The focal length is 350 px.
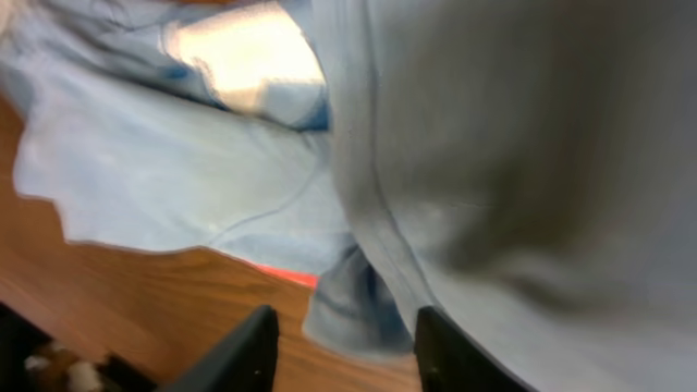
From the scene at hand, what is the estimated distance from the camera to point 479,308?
12.5 centimetres

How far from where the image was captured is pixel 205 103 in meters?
0.145

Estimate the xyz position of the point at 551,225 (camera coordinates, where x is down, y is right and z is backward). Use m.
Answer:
(0.010, 0.066, -0.112)

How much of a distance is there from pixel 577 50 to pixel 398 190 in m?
0.065

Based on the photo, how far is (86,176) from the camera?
18.8cm

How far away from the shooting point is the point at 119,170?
0.570 ft

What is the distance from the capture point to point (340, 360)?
0.203 metres

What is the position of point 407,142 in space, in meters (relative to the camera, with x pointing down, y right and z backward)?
(-0.017, 0.021, -0.118)

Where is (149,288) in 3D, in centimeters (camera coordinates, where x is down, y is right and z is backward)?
(7.4, -15.5, -27.9)

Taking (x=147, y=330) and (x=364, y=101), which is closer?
(x=364, y=101)

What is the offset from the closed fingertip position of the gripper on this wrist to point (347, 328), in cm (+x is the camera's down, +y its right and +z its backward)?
(1.4, 0.1, -3.3)

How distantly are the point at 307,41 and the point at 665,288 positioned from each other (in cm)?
13.6

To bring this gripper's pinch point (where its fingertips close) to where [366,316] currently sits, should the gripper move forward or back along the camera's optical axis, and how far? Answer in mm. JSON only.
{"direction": "forward", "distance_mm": 35}

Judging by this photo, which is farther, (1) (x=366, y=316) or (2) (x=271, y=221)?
(2) (x=271, y=221)

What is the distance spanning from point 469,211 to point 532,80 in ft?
0.145

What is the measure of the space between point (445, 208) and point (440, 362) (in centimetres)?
5.9

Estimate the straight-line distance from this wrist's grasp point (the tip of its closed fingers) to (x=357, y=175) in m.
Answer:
0.051

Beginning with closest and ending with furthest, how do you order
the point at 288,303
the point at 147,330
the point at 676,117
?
the point at 676,117
the point at 288,303
the point at 147,330

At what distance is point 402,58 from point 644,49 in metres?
0.063

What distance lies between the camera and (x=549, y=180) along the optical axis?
0.356 feet

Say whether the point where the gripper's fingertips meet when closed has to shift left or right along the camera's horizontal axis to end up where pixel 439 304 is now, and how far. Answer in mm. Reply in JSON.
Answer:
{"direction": "right", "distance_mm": 34}

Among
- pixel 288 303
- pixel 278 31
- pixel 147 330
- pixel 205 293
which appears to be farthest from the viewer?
pixel 147 330

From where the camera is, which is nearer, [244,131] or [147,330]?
[244,131]

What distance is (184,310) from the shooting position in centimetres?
26.6

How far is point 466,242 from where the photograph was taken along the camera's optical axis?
12.0 centimetres

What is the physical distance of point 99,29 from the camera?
158mm

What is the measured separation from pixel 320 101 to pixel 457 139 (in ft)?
0.162
